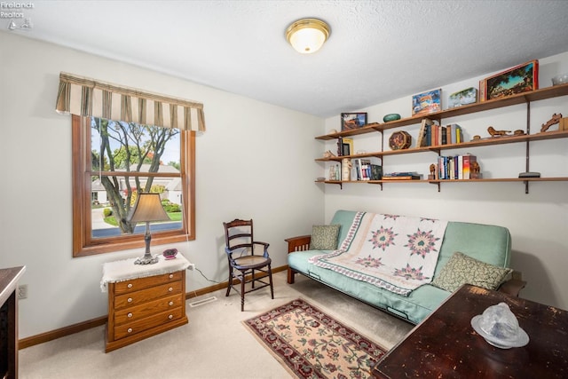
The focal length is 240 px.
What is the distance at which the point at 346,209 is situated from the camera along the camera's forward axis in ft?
12.5

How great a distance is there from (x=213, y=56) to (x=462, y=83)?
2670 mm

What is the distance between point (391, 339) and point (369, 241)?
1.15m

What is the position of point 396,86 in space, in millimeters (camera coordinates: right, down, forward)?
(1332, -1221, 2812)

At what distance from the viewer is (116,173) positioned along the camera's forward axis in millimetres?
2344

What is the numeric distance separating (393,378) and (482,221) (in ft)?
8.33

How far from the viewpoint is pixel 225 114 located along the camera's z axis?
118 inches

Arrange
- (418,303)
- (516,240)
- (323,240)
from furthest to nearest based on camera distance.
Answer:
1. (323,240)
2. (516,240)
3. (418,303)

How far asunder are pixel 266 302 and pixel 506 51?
10.8ft

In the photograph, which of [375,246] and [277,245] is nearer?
[375,246]

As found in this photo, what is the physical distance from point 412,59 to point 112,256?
11.2 ft

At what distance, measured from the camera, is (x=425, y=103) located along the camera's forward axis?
2.81 m

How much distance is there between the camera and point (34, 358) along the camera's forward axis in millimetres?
1783

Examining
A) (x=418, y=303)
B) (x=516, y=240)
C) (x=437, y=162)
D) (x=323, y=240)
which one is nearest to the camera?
(x=418, y=303)

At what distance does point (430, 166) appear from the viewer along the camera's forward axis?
2.74 m

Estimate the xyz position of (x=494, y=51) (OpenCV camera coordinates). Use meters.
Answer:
(1.83, -1.20, 2.06)

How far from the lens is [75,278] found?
2.12m

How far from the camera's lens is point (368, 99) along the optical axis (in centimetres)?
325

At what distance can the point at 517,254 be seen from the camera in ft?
7.59

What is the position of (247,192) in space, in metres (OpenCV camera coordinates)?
(-0.50, 0.04, 3.21)

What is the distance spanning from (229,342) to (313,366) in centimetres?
72

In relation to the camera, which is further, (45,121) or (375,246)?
(375,246)

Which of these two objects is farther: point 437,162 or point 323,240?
point 323,240
